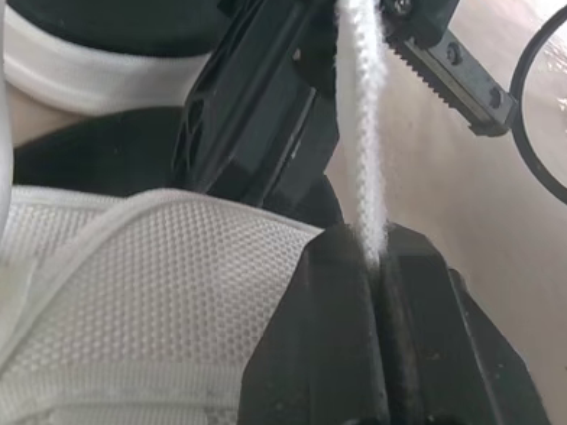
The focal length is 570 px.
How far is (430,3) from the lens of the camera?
0.126m

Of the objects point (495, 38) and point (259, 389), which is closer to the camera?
point (259, 389)

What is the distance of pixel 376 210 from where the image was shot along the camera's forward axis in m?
0.083

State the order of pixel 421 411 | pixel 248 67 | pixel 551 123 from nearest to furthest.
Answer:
pixel 421 411, pixel 248 67, pixel 551 123

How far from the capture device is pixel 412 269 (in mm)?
73

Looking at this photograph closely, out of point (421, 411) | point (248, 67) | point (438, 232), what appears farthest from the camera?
point (438, 232)

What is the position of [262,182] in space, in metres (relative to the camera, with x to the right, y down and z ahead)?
(-0.005, -0.007, 0.125)

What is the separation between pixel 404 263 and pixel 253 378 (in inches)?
1.00

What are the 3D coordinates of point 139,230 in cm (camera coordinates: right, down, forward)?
(-2.6, 0.3, 10.4)

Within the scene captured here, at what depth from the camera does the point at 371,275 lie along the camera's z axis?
7.7cm

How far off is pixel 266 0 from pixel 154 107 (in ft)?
0.173

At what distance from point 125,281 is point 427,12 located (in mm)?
87

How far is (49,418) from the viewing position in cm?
7.7

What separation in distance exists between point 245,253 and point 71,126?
0.075 meters

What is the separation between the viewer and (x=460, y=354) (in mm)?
61

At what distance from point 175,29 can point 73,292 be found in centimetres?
10.0

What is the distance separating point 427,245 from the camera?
80 millimetres

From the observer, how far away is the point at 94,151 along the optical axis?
0.149 metres

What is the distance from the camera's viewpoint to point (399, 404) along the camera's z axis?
58mm

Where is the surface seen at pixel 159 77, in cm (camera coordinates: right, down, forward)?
(-3.6, -3.9, 16.6)

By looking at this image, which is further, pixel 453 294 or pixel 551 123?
pixel 551 123

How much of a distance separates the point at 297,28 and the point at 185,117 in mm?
35

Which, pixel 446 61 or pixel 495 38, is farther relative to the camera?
pixel 495 38
